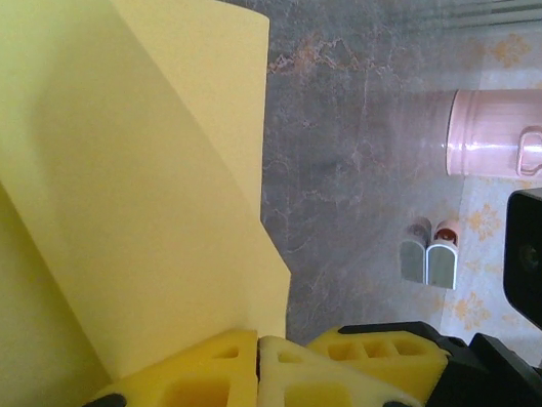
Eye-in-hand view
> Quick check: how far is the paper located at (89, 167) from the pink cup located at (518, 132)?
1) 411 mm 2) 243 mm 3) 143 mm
1
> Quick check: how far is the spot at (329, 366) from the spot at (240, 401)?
20 mm
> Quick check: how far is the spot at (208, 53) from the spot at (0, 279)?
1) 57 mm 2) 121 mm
1
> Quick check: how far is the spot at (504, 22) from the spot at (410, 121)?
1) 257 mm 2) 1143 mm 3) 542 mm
3
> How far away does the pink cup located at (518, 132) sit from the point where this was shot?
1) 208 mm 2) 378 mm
2
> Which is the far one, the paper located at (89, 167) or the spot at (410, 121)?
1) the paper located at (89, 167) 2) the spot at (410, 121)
2
